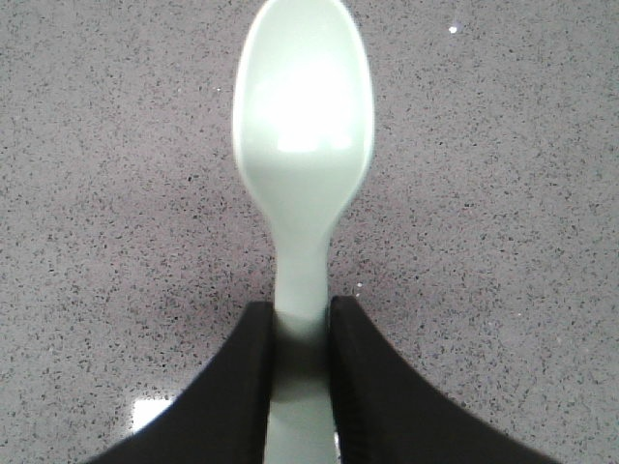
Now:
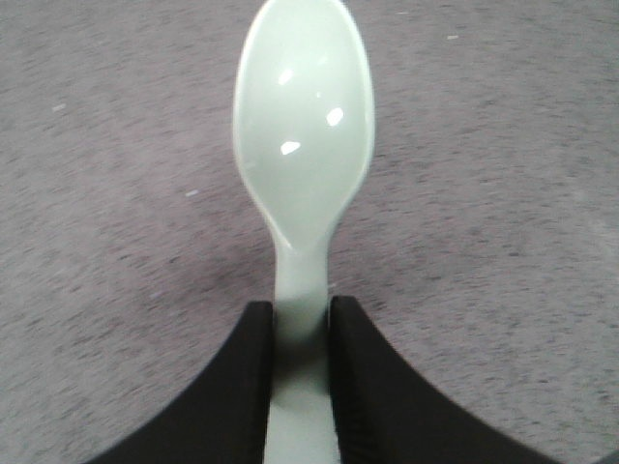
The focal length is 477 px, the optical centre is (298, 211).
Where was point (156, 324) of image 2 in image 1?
[564, 263]
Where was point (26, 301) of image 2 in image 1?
[459, 197]
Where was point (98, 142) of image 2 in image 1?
[547, 88]
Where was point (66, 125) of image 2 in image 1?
[523, 62]
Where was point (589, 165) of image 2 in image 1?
out of view
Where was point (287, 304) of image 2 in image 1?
moved
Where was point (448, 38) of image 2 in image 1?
out of view
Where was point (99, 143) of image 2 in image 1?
[547, 89]
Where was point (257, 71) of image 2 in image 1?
moved
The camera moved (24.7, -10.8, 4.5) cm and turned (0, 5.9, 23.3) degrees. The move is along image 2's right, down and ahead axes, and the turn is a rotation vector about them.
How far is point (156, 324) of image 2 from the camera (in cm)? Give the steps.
Match in image 1: (564, 263)
Lens distortion: small
Without the rotation = (564, 263) rotated by (0, -5.9, -23.3) degrees = (503, 166)
Shift in x = 503 - 156 = 347 px
Pixels from centre = 503 - 298 = 205 px
Depth = (focal length * move right - pixels from centre * move ahead) / shift = (477 * 24.7 - 205 * 4.5) / 347 = (11781.9 - 922.5) / 347 = 10859.4 / 347 = 31.3 cm
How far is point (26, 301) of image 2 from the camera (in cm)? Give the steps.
Match in image 1: (459, 197)
Lens distortion: small
Without the rotation = (459, 197) rotated by (0, -5.9, -23.3) degrees = (389, 146)
Shift in x = 389 - 26 = 363 px
Pixels from centre = 389 - 298 = 91 px
Depth = (focal length * move right - pixels from centre * move ahead) / shift = (477 * 24.7 - 91 * 4.5) / 363 = (11781.9 - 409.5) / 363 = 11372.4 / 363 = 31.3 cm
